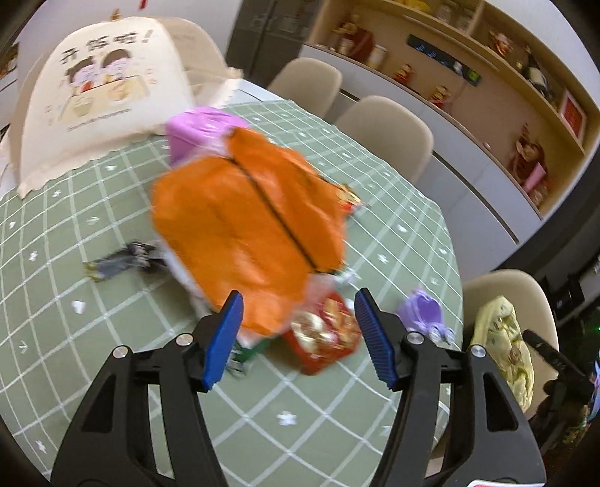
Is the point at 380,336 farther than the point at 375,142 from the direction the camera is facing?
No

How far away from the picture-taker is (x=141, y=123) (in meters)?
0.274

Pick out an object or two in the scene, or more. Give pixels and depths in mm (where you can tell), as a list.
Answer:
- dark wrapper (120, 260): 170 mm
- green checked tablecloth (113, 337): 138 mm
- big orange bag (248, 232): 171 mm
- purple toy (422, 315)
- red snack packet (323, 337): 179 mm

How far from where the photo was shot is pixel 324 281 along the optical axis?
0.561ft

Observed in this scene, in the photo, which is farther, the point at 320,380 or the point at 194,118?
the point at 194,118

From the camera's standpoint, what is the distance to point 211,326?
0.083 meters

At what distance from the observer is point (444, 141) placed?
0.872 metres

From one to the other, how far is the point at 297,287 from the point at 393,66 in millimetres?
1514

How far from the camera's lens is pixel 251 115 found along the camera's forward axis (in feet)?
1.513

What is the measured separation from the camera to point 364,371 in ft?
0.653

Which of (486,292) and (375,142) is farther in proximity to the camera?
(375,142)

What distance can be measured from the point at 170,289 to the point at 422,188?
47.23 inches

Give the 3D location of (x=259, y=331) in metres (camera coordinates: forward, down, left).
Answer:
(0.157, 0.068, 0.028)

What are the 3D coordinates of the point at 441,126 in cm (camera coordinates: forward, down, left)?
(84.7, -54.3, -68.9)

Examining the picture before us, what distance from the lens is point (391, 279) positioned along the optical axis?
0.955 ft

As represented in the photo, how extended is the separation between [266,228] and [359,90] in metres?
1.218

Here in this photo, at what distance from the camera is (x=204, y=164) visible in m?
0.153

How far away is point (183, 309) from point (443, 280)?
1.257ft
